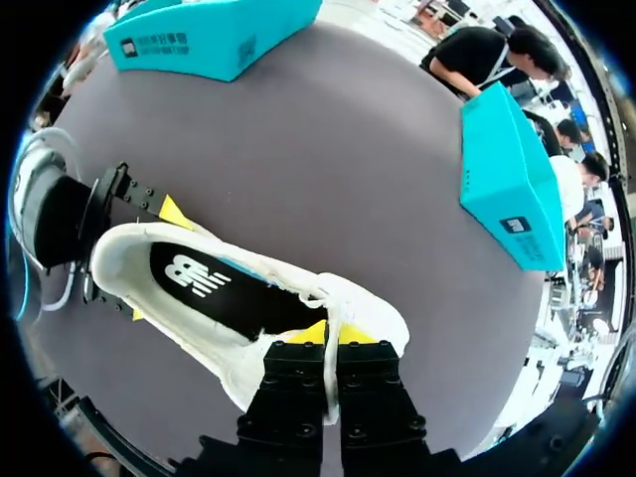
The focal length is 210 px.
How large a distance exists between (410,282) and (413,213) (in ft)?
0.311

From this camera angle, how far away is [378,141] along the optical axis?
10.43 inches

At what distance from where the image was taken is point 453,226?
29.7cm

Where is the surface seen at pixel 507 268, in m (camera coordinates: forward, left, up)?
(0.355, -0.402, -0.056)

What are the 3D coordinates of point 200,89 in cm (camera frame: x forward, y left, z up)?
(19.2, 18.9, 22.1)

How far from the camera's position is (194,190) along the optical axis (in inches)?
7.45

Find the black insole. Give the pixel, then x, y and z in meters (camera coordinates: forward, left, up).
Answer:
(210, 283), at (0.154, 0.104, -0.033)

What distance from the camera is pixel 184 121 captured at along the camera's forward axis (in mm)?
185

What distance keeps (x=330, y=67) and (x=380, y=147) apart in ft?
0.577

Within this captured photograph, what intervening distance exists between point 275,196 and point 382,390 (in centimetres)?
20.4

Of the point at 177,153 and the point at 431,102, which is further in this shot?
the point at 431,102

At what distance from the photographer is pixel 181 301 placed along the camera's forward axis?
0.148 m

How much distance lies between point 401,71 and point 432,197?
29.4cm

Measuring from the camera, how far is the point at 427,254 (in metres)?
0.274

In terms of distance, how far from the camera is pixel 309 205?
0.748 ft

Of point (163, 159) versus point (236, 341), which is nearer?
point (236, 341)

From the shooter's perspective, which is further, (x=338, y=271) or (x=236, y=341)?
(x=338, y=271)

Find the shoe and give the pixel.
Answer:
(239,348)

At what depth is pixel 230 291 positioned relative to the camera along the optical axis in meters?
0.159
